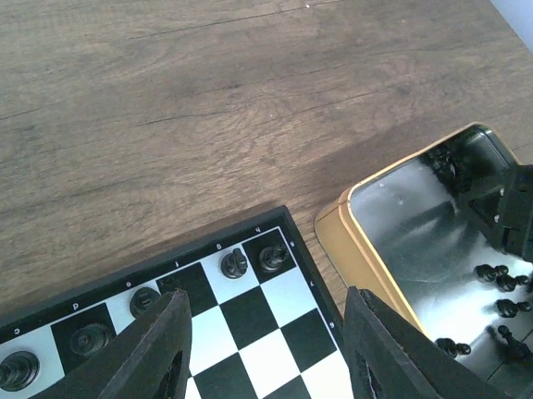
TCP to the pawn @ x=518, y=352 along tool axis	130 millimetres
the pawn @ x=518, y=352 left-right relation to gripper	Right
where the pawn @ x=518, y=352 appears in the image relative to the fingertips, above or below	Below
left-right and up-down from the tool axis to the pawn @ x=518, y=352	Right 200 millimetres / down 173 millimetres
